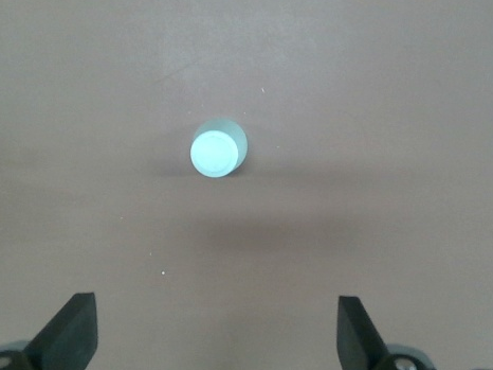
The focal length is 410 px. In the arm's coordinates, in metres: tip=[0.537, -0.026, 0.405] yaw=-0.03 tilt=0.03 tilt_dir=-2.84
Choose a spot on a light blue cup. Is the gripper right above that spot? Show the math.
Light blue cup: pixel (220, 143)
Going straight down, the gripper lands at: (244, 162)
Offset right in the picture ≈ -0.026 m
Offset up in the picture ≈ 0.035 m
Picture right, in the arm's axes = (cos(yaw), sin(yaw)) = (cos(-0.03), sin(-0.03)) = (1.000, -0.030)
Picture up, in the arm's axes = (-sin(yaw), cos(yaw)) = (0.030, 1.000)
Move = offset right * picture right + offset up * picture up = -0.026 * (1.000, -0.030) + 0.035 * (0.030, 1.000) = (-0.025, 0.036) m
Goal = tip + move = (0.537, -0.026) + (-0.025, 0.036) = (0.512, 0.010) m
Length of the move = sqrt((-0.025)^2 + 0.036^2) = 0.044 m
Lined up (within 0.02 m)? 0.044 >= 0.02, so no
